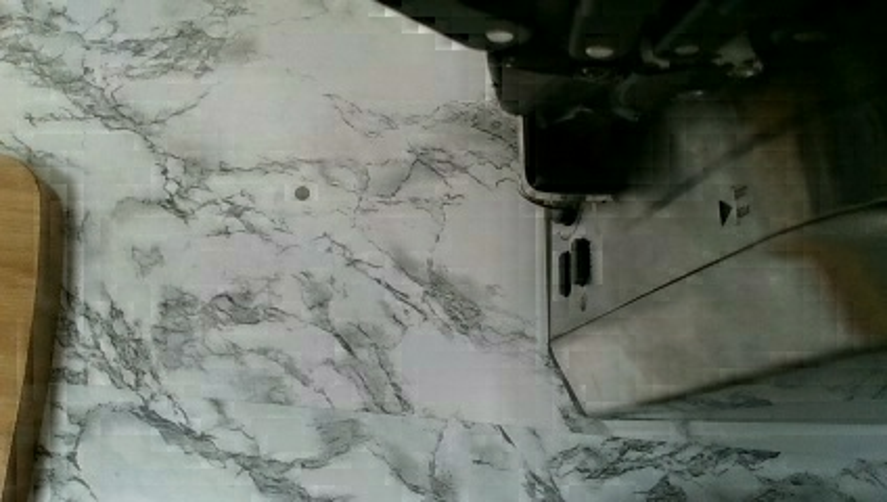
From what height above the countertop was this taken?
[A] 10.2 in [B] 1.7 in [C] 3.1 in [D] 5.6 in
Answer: [A]
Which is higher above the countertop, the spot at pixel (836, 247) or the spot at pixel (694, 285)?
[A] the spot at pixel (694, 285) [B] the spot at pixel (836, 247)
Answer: [B]
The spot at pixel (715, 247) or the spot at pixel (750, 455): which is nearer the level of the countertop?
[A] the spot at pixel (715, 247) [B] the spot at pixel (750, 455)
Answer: [B]
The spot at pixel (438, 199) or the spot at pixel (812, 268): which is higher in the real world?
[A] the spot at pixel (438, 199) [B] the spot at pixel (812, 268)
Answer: [B]
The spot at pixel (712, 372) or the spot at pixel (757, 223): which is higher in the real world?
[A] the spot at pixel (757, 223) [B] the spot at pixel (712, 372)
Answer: [A]
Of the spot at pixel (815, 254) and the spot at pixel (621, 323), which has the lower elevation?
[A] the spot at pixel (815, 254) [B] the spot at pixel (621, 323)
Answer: [B]
